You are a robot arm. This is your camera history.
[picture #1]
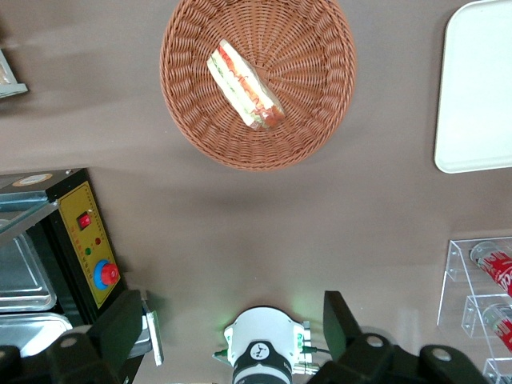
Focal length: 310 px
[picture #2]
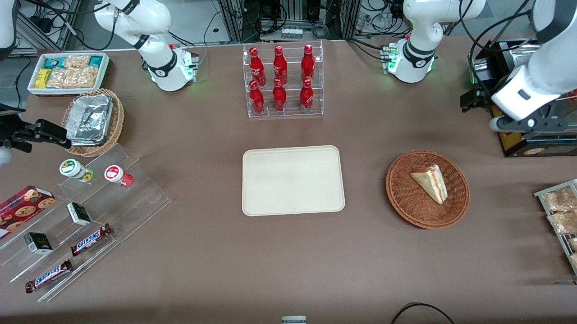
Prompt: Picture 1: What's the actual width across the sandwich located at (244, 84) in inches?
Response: 2.1in

